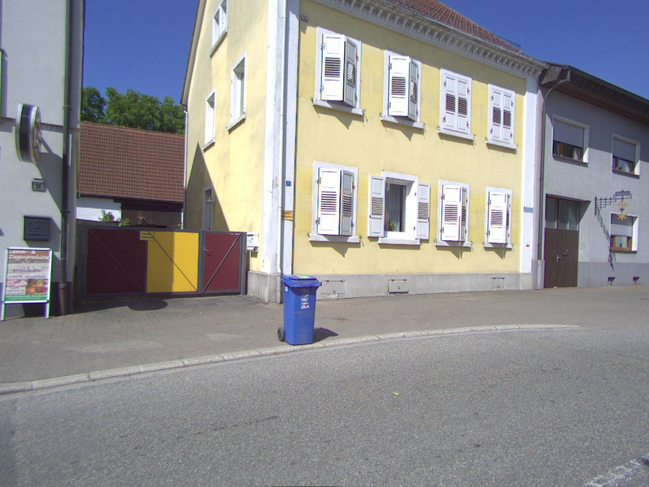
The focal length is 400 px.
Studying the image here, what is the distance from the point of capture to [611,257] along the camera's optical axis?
656 inches

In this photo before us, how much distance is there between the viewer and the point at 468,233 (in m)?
12.4

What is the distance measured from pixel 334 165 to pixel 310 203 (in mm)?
1142

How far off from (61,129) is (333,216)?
5.65 m

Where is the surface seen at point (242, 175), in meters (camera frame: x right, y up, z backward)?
(-2.15, 1.70, -10.39)

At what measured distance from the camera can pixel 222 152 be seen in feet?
39.7

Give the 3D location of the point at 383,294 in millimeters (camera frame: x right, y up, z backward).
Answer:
(1536, -1273, -10526)

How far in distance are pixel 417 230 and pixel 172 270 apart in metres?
6.50

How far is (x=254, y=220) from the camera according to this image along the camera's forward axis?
31.5 ft

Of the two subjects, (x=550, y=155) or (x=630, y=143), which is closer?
(x=550, y=155)

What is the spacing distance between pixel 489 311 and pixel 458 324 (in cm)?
187

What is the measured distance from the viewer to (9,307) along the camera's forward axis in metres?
6.39

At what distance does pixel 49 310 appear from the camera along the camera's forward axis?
6.68 meters

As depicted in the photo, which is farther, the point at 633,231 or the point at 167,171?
the point at 167,171

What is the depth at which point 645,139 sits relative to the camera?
18.1m

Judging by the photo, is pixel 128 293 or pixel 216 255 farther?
pixel 216 255

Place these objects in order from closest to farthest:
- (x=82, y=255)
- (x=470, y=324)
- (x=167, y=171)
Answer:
1. (x=470, y=324)
2. (x=82, y=255)
3. (x=167, y=171)

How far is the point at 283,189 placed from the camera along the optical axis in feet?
29.7

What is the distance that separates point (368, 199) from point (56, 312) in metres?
7.15

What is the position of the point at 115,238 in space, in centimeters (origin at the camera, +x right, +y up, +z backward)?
(-446, 11, -831)

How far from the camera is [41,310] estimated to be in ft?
21.1

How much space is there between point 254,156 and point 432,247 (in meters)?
5.60

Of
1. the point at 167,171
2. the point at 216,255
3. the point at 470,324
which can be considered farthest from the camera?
the point at 167,171
